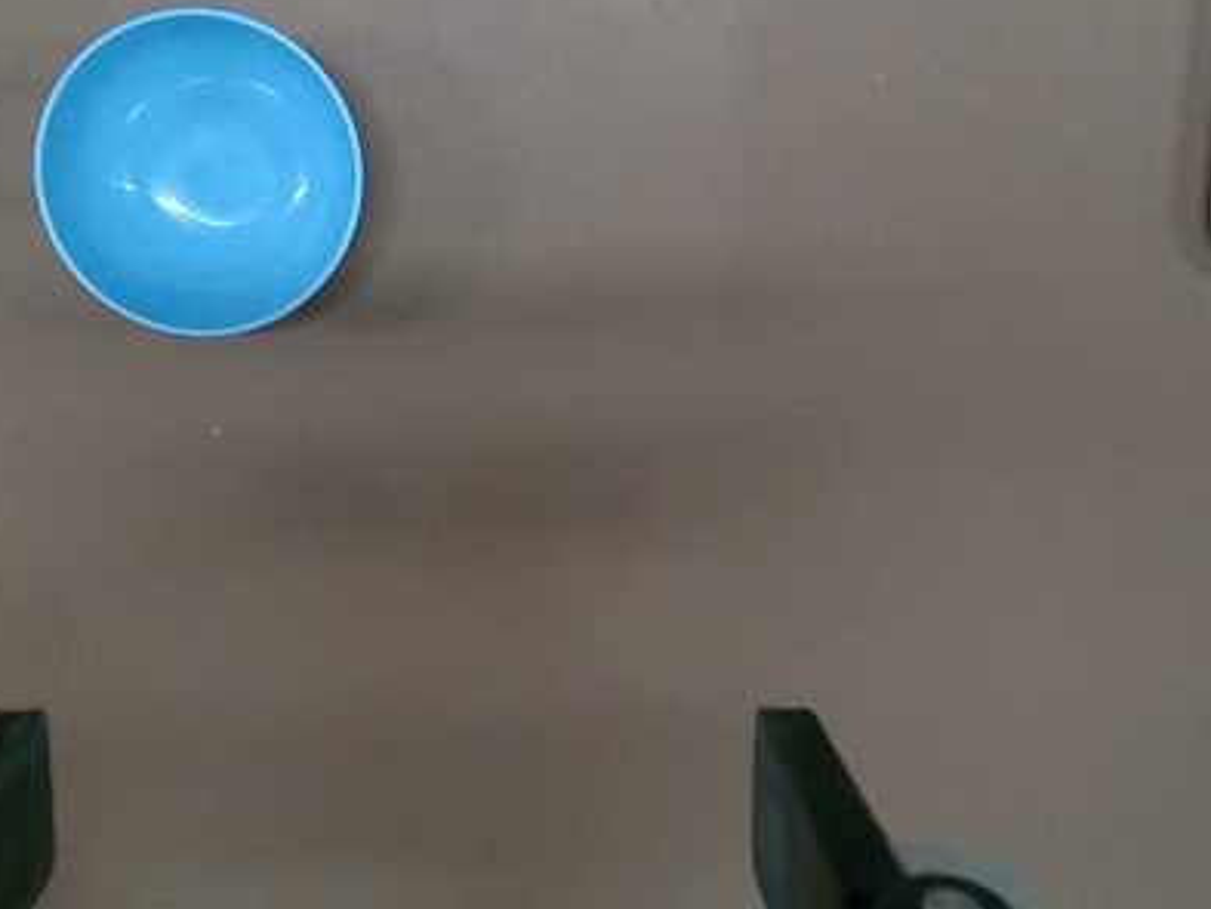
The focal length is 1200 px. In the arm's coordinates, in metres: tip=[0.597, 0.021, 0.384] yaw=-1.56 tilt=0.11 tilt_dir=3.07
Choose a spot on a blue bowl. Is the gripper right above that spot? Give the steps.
Blue bowl: at (198, 174)
Going straight down, the gripper lands at: (466, 252)
Error right in the image ≈ -0.118 m
Error up in the image ≈ 0.040 m
Image right, in the arm's axes = (cos(yaw), sin(yaw)) = (cos(-1.56), sin(-1.56)) = (0.011, -1.000)
Image up, in the arm's axes = (-sin(yaw), cos(yaw)) = (1.000, 0.011)
Move = error right × image right + error up × image up = -0.118 × (0.011, -1.000) + 0.040 × (1.000, 0.011) = (0.039, 0.118) m
New position = tip + move = (0.597, 0.021) + (0.039, 0.118) = (0.636, 0.139) m
Distance to move = √(0.039² + 0.118²) = 0.124 m
Lined up (within 0.02 m)? 0.124 ≥ 0.02, so no
